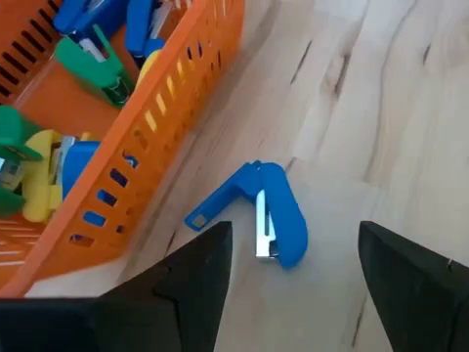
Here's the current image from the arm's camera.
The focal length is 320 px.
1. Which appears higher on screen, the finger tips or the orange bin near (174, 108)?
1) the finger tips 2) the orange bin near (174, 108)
2
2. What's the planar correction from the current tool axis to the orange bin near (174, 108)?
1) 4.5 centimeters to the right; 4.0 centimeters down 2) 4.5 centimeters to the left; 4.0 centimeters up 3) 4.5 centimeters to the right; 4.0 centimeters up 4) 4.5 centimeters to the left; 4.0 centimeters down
2
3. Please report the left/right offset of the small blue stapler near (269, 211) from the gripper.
1.0 centimeters to the left
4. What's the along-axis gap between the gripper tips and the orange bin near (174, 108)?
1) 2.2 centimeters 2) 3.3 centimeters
1
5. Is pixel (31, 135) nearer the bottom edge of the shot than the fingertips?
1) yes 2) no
2
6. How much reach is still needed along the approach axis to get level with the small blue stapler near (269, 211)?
0.9 centimeters
